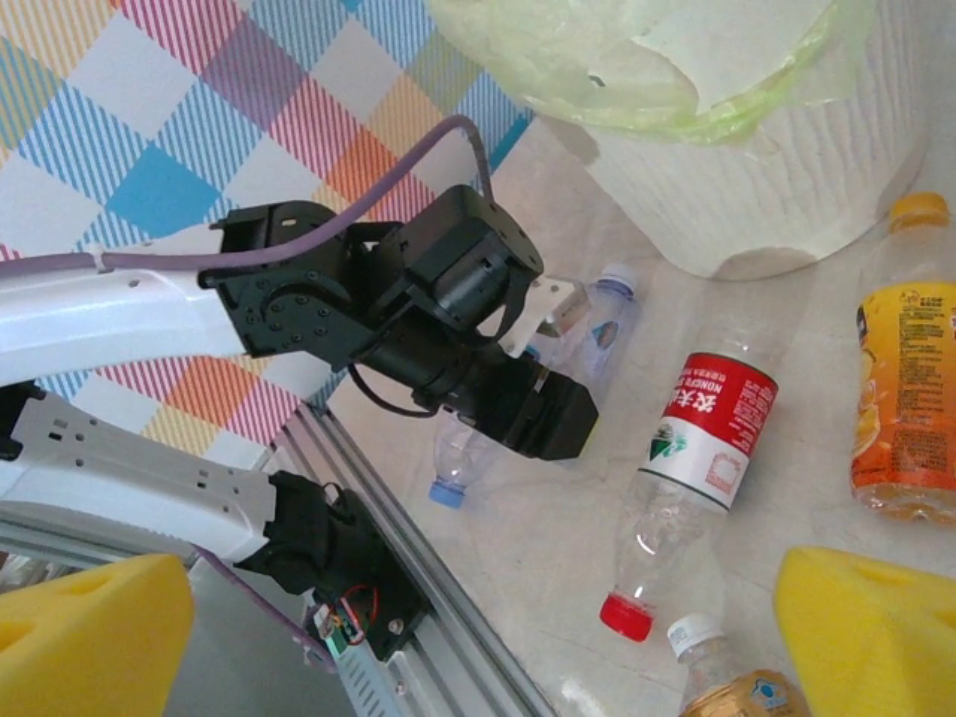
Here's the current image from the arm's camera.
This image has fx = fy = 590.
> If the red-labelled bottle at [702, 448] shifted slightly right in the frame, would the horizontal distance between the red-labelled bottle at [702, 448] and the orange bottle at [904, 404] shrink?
yes
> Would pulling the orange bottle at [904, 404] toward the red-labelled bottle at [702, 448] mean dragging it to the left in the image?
yes
